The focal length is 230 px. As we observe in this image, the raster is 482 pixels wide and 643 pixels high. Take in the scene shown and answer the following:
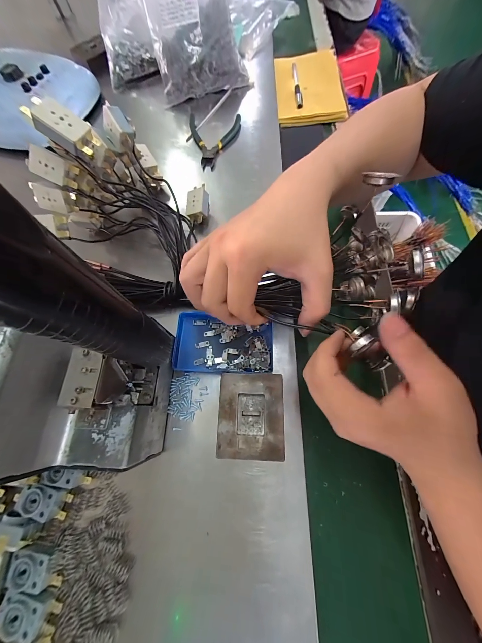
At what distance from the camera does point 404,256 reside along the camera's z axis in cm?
85.1

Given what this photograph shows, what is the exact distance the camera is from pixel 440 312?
0.893 ft

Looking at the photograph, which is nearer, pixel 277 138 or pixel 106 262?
pixel 106 262

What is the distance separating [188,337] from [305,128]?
0.47 metres

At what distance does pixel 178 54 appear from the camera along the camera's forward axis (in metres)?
0.41

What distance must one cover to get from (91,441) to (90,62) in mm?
738

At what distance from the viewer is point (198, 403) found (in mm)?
257

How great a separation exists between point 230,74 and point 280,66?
14.5 centimetres

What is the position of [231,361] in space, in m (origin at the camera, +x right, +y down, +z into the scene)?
(-0.011, 0.046, 0.267)

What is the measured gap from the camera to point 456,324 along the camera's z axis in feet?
0.86

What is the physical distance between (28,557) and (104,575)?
0.07 meters

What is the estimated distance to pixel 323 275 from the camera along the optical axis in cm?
17.7

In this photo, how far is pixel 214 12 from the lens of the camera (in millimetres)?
389

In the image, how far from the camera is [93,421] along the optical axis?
0.597 feet

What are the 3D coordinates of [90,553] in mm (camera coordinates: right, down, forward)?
(-139, 215, 214)

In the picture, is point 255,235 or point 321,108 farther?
point 321,108

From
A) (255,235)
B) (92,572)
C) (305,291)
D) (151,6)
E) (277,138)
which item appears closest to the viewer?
(255,235)

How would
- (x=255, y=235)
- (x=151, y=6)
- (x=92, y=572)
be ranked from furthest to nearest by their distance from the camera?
(x=151, y=6) → (x=92, y=572) → (x=255, y=235)

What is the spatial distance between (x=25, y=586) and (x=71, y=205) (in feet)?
1.24

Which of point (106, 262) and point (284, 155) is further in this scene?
point (284, 155)

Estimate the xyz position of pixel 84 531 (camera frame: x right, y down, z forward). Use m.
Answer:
(-0.148, 0.199, 0.219)

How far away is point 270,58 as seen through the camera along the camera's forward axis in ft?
1.66

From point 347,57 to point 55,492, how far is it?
1749mm
